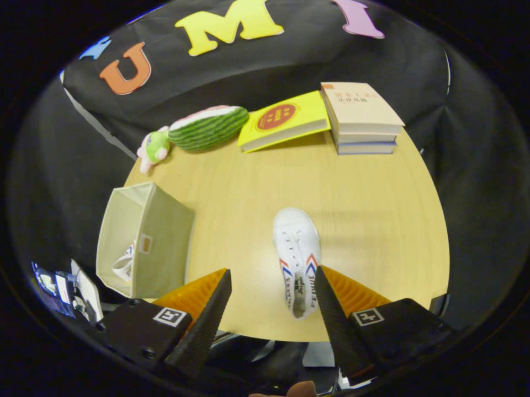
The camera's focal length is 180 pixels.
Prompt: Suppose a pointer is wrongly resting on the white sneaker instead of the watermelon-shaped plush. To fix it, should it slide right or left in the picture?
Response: left

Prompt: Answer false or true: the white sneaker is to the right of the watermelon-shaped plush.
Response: true

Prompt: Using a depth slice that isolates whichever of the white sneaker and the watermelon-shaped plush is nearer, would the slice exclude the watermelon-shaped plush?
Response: yes

